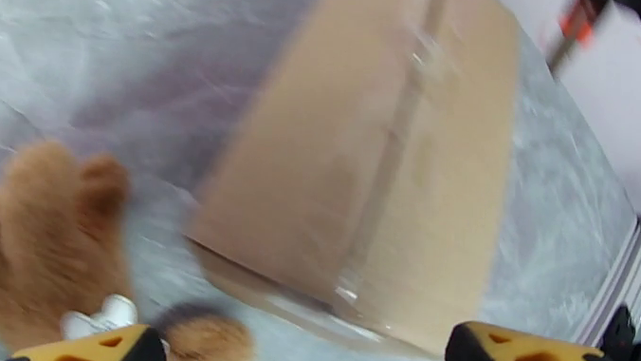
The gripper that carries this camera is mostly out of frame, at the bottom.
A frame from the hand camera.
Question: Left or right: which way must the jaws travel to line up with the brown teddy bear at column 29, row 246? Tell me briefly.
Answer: The brown teddy bear at column 29, row 246? left.

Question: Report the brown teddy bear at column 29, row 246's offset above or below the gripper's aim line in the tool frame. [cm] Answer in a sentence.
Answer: Move 3.4 cm down.

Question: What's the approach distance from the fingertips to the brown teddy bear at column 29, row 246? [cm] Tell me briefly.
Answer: Approximately 6.4 cm.

